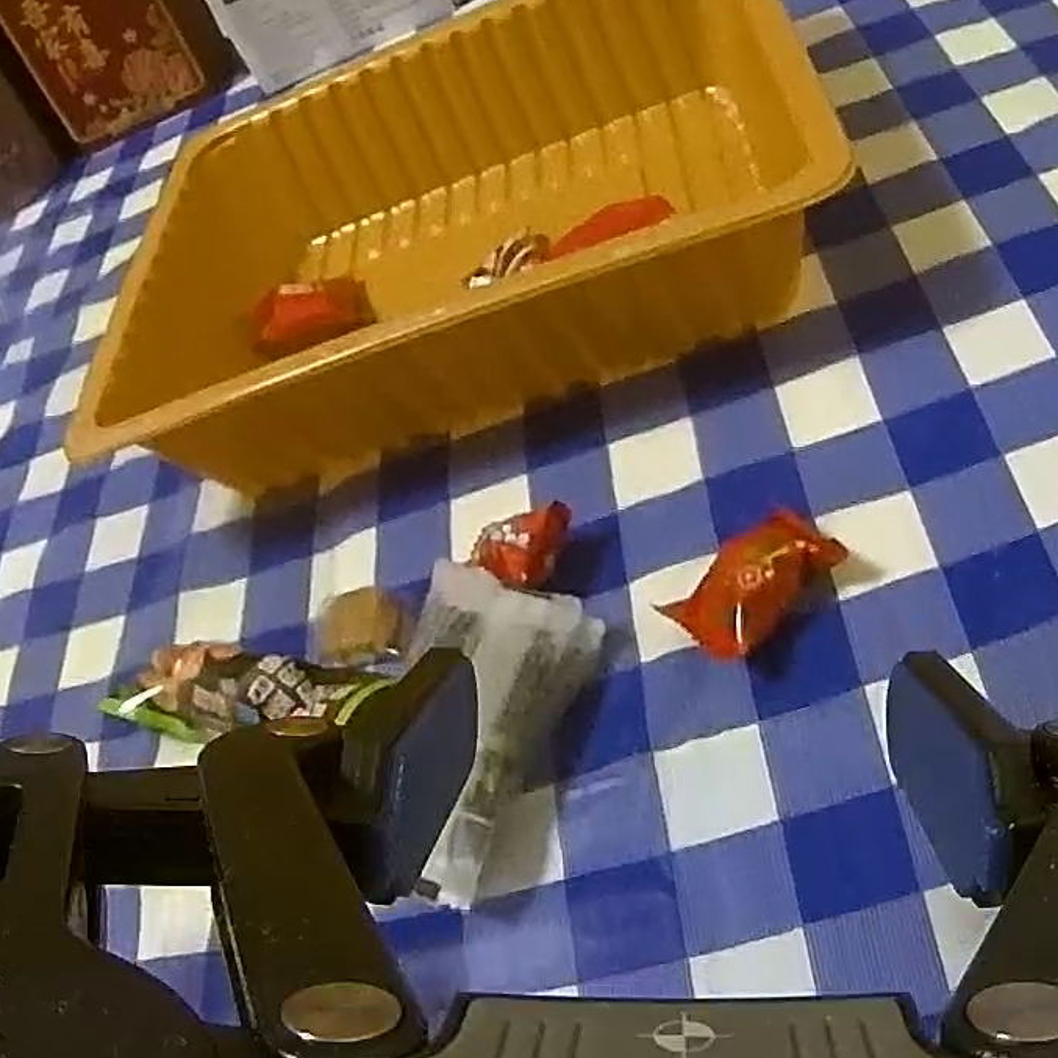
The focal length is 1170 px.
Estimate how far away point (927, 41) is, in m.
0.466
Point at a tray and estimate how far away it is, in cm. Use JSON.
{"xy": [654, 72], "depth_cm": 48.4}
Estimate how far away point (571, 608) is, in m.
0.301
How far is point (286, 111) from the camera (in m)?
0.486
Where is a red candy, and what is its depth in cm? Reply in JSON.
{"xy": [307, 311], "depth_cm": 42.6}
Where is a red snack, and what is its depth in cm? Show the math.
Position in the image: (758, 566)
Edge pixels: (696, 640), (812, 524)
Apparent size = sqrt((812 - 696)^2 + (640 - 524)^2) = 164 px
Physical size ≈ 4.2 cm
Distance from the camera = focal length * physical size / apparent size = 1170 * 4.2 / 164 = 30.0 cm
